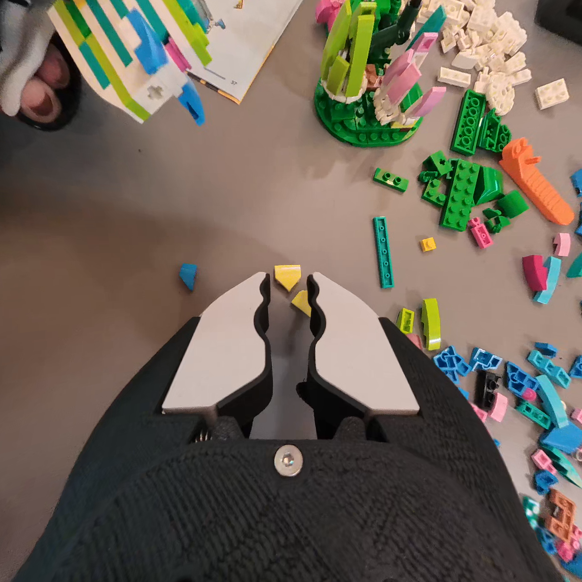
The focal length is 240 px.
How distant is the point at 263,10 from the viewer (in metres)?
0.17

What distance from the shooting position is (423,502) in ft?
0.14

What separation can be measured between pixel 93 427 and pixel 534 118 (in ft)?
1.21

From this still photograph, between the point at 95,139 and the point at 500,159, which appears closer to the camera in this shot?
the point at 95,139

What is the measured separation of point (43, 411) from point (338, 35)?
25.0cm

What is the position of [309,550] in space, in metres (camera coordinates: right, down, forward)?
(0.003, 0.042, 0.039)

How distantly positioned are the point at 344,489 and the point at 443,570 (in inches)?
0.66

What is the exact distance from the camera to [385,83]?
0.472 ft

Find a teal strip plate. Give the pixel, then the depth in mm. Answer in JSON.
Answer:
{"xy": [383, 252], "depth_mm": 161}

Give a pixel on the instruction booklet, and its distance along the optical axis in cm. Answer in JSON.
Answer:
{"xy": [249, 38], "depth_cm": 16.6}

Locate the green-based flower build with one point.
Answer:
(368, 85)

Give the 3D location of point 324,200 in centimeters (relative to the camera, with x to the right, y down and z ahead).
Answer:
(2.2, -6.0, 16.3)

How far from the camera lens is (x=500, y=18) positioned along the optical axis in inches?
7.19

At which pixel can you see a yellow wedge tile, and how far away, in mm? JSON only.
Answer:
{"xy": [287, 275], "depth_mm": 147}

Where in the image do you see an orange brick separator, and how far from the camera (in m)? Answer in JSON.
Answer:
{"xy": [535, 185], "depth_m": 0.177}

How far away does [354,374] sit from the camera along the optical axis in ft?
0.24

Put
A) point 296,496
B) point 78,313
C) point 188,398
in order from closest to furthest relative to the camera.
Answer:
point 296,496 < point 188,398 < point 78,313

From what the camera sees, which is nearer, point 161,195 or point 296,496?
point 296,496

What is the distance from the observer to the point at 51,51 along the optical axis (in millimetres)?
97

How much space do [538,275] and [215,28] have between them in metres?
0.28

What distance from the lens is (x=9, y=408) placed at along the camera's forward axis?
0.424 ft

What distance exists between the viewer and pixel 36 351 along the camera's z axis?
0.437 ft
